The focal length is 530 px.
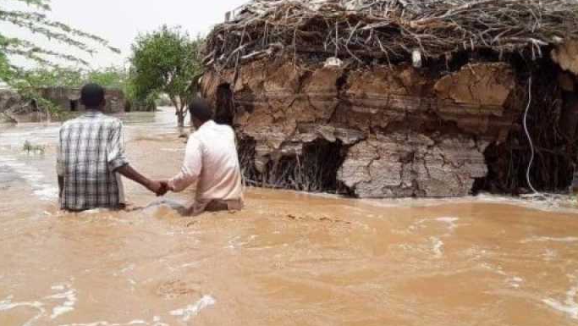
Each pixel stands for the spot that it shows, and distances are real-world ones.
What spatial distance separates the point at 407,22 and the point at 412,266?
366 centimetres

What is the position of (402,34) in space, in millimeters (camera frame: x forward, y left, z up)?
(6300, -1355, 1538)

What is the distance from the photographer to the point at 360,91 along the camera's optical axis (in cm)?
647

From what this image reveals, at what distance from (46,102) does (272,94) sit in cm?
411

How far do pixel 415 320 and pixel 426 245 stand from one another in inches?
61.3

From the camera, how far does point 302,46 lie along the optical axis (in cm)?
676

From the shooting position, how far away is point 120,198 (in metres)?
4.94

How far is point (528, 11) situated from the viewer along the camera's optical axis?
624cm

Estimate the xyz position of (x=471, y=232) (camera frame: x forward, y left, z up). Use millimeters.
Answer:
(4679, -1615, -613)

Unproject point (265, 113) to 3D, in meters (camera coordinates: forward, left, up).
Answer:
(7.19, 0.32, 0.68)

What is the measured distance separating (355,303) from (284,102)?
4.36 metres

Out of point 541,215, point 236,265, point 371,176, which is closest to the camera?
point 236,265

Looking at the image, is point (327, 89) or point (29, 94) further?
point (29, 94)

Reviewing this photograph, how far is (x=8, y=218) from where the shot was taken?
5.27 meters

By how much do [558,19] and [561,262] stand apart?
12.4ft

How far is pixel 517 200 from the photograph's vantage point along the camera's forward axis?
6.44 m

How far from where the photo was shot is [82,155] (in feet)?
15.5

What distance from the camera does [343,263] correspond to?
3.59 metres

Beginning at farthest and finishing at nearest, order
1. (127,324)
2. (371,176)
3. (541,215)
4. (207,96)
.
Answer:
(207,96) → (371,176) → (541,215) → (127,324)

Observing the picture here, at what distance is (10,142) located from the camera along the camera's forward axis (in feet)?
52.4

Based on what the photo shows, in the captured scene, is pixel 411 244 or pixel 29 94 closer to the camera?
pixel 411 244

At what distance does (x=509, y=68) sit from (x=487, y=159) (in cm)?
129

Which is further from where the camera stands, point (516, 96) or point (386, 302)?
point (516, 96)
